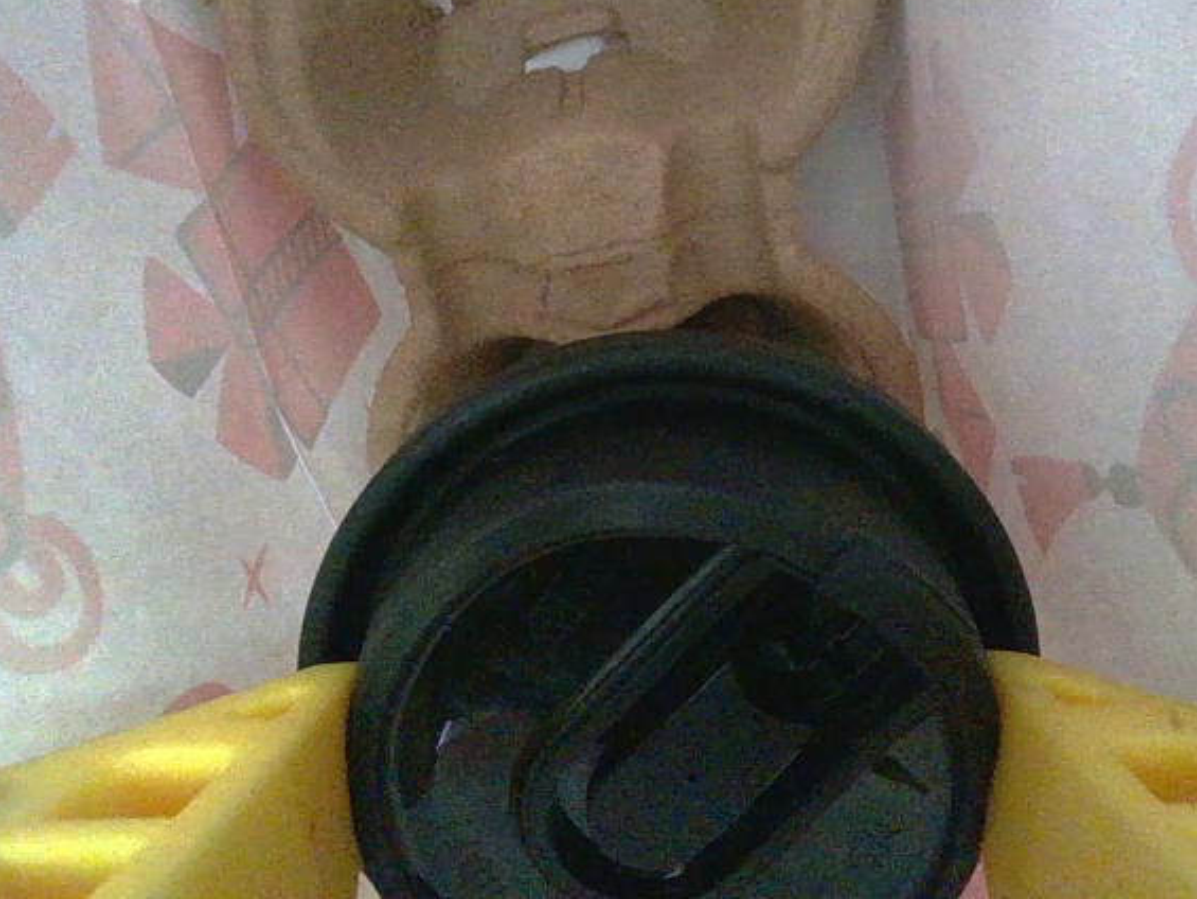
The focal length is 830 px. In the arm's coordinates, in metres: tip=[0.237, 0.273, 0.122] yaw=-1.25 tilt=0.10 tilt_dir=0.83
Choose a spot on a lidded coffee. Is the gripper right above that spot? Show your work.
Lidded coffee: pixel (655, 582)
Where the gripper would land: (666, 704)
Gap right in the image ≈ -0.001 m
Gap up in the image ≈ 0.022 m
Image right, in the arm's axes = (cos(yaw), sin(yaw)) = (cos(-1.25), sin(-1.25)) = (0.315, -0.949)
Image up, in the arm's axes = (-sin(yaw), cos(yaw)) = (0.949, 0.315)
Move = gap right · image right + gap up · image up = -0.001 · (0.315, -0.949) + 0.022 · (0.949, 0.315) = (0.021, 0.008) m
New position = tip + move = (0.237, 0.273) + (0.021, 0.008) = (0.258, 0.281) m
Distance to move = √(0.021² + 0.008²) = 0.022 m
Lined up (within 0.02 m)? 0.022 ≥ 0.02, so no
